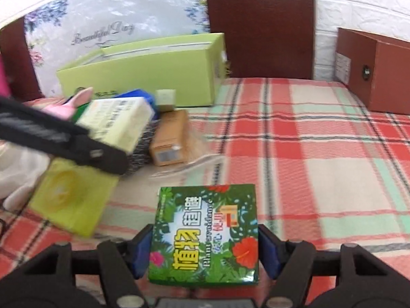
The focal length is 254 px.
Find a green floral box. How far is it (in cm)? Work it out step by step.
Pixel: (205, 235)
Edges: (152, 238), (258, 234)
Apparent span = sqrt((258 - 152)^2 + (238 - 234)^2) = 106 px
Physical span: about 5.3 cm
Distance from the camera = focal length * physical span / apparent span = 254 * 5.3 / 106 = 12.7 cm
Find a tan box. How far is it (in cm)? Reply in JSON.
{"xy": [169, 141], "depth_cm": 25.5}
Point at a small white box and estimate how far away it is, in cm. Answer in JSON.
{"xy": [166, 98], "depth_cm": 29.7}
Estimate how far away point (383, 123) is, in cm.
29.4
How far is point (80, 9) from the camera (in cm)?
44.1
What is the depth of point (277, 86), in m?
0.409
